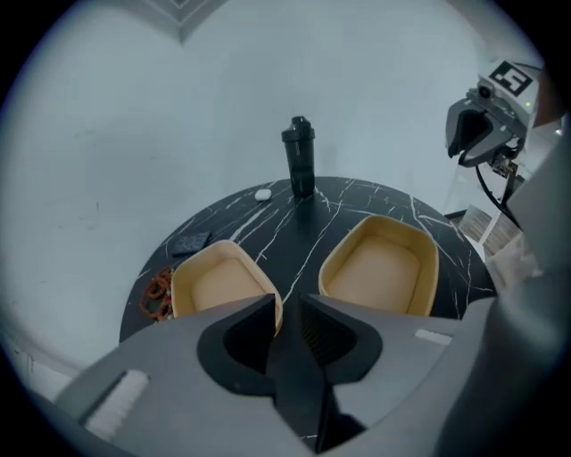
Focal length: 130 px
Compare pixel 268,183 with the black shaker bottle @ 300,156: which one is closer to the camera? Answer: the black shaker bottle @ 300,156
How much distance separates the camera from pixel 359,165? Use centimeters. Round it. Write numbers in words. Answer: sixty-six centimetres
Of the two, pixel 236,271 and pixel 302,204, which is closest to the camera? Answer: pixel 236,271
what depth is pixel 378,189 at
Use centimeters. Round it. Write numbers in words. Answer: thirty-seven centimetres
